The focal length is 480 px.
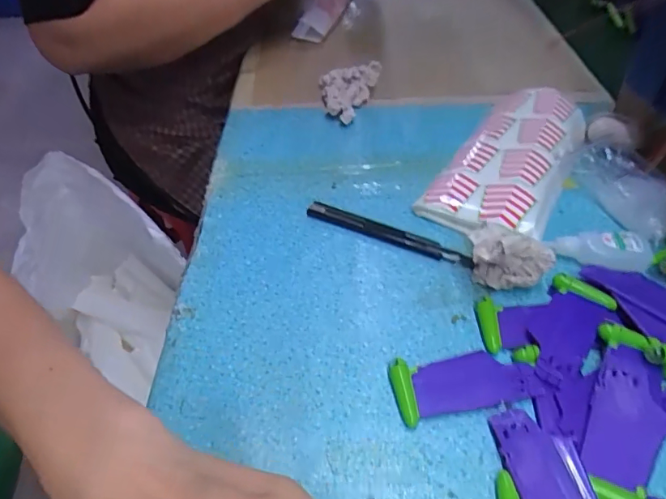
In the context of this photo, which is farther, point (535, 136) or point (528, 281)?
point (535, 136)

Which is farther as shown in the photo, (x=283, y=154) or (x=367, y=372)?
(x=283, y=154)

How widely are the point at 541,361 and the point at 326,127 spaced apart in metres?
0.32

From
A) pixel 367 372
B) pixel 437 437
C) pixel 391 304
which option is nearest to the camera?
pixel 437 437

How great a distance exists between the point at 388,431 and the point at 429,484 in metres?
0.04

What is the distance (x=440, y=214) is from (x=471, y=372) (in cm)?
15.0

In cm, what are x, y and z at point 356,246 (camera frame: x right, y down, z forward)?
(2.0, -0.2, 40.1)

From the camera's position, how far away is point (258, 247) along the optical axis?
1.314 ft

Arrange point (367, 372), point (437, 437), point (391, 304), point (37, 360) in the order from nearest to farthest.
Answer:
point (37, 360) < point (437, 437) < point (367, 372) < point (391, 304)

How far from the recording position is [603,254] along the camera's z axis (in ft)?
1.22

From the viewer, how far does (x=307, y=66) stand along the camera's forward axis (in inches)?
27.01

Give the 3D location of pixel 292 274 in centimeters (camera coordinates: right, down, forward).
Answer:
(-3.2, 2.0, 38.2)

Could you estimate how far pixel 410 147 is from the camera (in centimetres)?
48.7

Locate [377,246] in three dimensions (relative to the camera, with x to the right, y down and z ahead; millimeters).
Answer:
(37, -2, 399)

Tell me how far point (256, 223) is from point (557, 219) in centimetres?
25.9

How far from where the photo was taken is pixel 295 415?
29.9cm

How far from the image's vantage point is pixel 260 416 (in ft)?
0.98

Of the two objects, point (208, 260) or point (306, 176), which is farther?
point (306, 176)

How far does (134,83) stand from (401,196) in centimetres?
43.2

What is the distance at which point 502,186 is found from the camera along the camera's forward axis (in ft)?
1.35

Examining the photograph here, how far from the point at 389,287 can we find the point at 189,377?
6.24 inches

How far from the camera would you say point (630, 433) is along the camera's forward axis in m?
0.27

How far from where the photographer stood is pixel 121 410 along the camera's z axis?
0.22m
